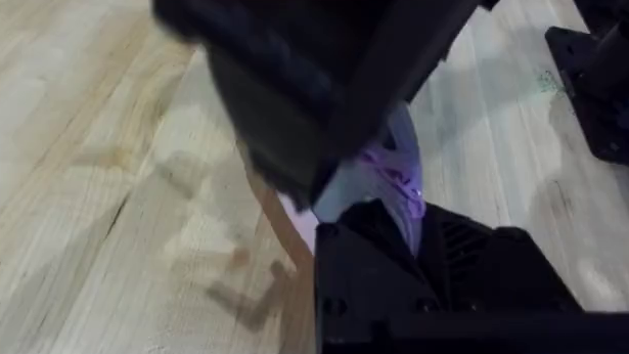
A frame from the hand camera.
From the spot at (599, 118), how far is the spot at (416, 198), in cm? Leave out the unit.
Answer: 30.7
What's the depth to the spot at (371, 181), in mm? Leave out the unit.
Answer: 181
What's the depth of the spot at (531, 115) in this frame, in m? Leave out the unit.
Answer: 0.369
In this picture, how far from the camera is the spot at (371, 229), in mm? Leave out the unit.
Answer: 166
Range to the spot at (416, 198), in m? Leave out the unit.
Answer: 0.175
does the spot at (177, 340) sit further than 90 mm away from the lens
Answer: yes
